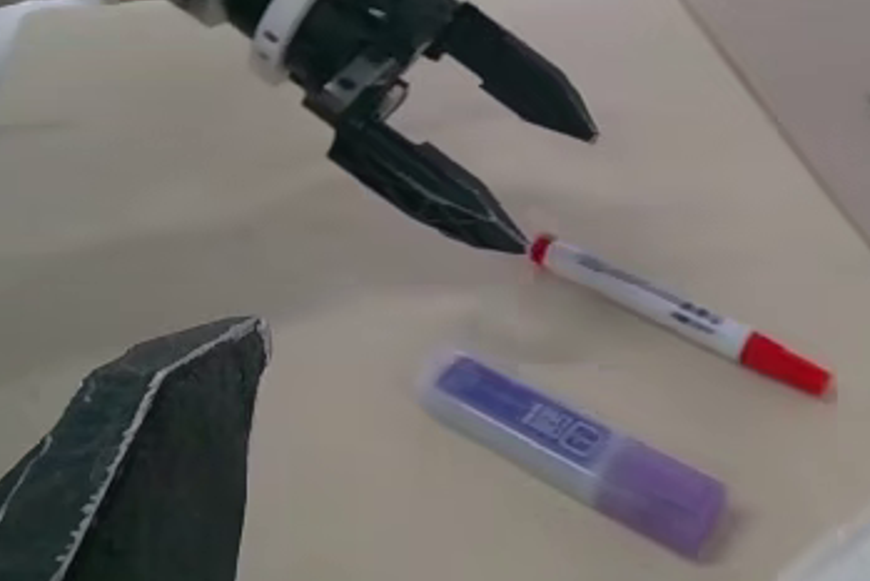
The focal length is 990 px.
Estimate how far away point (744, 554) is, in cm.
30.2
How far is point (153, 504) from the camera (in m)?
0.071
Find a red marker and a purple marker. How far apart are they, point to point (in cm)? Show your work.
Red marker: at (726, 337), depth ≈ 36.2 cm
Purple marker: at (664, 499), depth ≈ 30.5 cm
Gap in the image plane ≈ 5.5 cm
Depth gap = 36.2 − 30.5 = 5.7 cm
Distance = √(gap in the image plane² + depth gap²) = √(5.5² + 5.7²) = 7.9 cm
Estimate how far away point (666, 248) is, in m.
0.418
